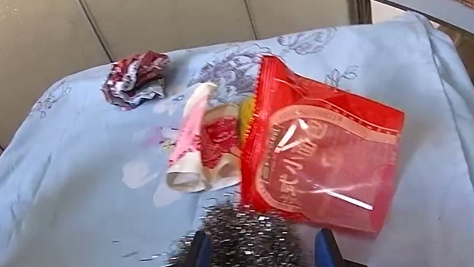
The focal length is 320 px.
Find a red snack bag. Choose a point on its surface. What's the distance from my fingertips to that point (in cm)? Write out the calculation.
Where the fingertips would meet: at (265, 244), depth ≈ 12.9 cm
Red snack bag: at (320, 151), depth ≈ 15.5 cm
Forward = object depth - fingertip depth = 15.5 - 12.9 = 2.6 cm
Right of the fingertips ≈ 2.7 cm
Down from the fingertips ≈ -3.8 cm
Distance = √(forward² + right² + down²) = √(2.6² + 2.7² + (-3.8)²) = 5.3 cm
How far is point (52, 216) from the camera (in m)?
0.243
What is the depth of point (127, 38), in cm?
72.7
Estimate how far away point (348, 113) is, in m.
0.156
